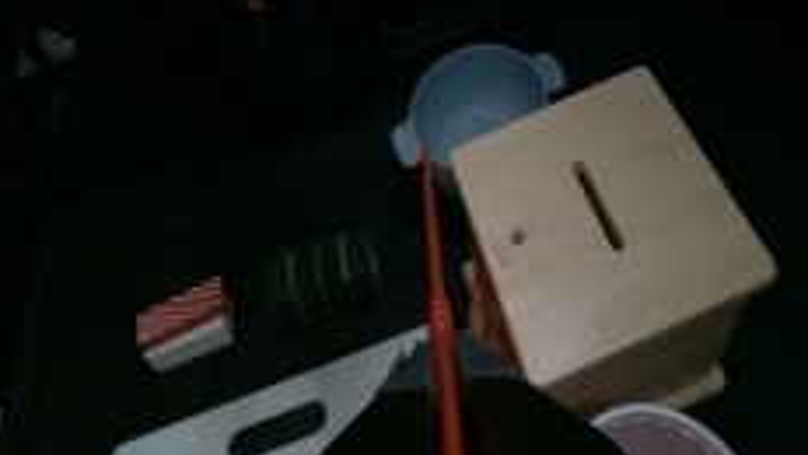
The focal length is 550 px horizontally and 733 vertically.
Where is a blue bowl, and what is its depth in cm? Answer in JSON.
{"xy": [487, 92], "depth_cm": 51.6}
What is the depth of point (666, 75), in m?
0.54
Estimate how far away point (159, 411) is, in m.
0.47
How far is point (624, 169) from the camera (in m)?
0.35
